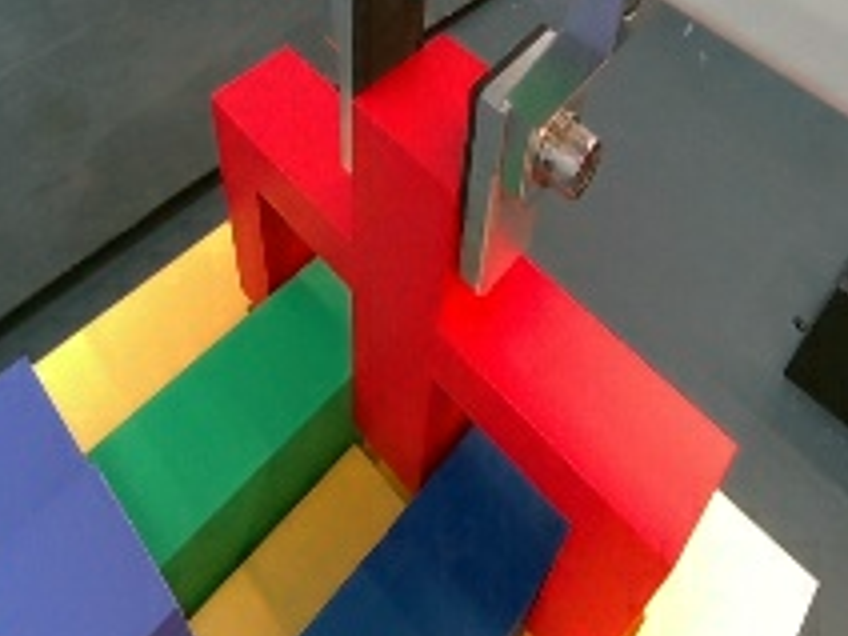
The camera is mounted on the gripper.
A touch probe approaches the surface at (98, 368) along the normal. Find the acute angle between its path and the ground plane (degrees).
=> Approximately 89 degrees.
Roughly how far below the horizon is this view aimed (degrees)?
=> Approximately 49 degrees.
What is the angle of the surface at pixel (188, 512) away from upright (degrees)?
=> Approximately 89 degrees.
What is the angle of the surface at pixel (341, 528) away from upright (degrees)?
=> Approximately 89 degrees.
